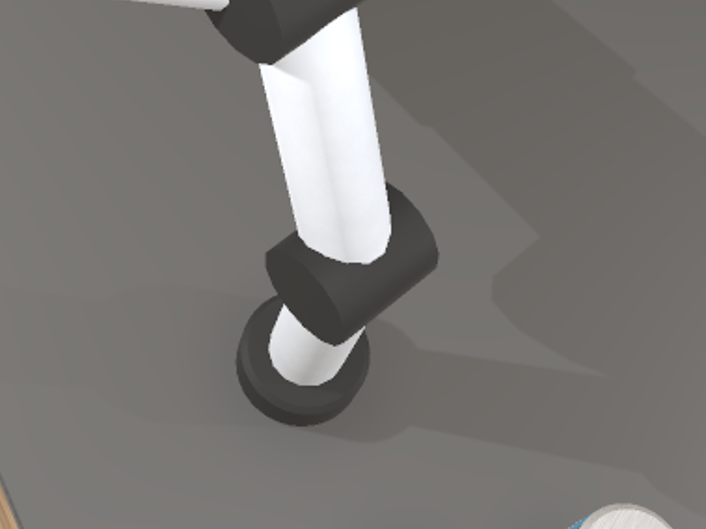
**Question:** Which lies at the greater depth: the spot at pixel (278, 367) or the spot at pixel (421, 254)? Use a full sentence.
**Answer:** Of the spot at pixel (278, 367) and the spot at pixel (421, 254), the one with the larger depth is the spot at pixel (278, 367).

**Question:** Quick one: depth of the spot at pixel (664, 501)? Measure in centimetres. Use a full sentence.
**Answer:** The z-distance from the camera to the spot at pixel (664, 501) is 93.5 cm.

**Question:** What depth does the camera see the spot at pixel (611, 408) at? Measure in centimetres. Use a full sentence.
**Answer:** The spot at pixel (611, 408) has a depth from the camera of 95.2 cm.

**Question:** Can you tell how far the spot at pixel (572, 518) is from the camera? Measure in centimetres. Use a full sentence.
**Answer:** Seen from the camera, the spot at pixel (572, 518) lies at a depth of 91.8 cm.

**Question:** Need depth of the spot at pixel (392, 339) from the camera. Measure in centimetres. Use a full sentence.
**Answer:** The camera sees the spot at pixel (392, 339) at a depth of 94.1 cm.

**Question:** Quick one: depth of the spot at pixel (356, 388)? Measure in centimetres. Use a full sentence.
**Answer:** From the lens, the spot at pixel (356, 388) is about 88.8 cm away.

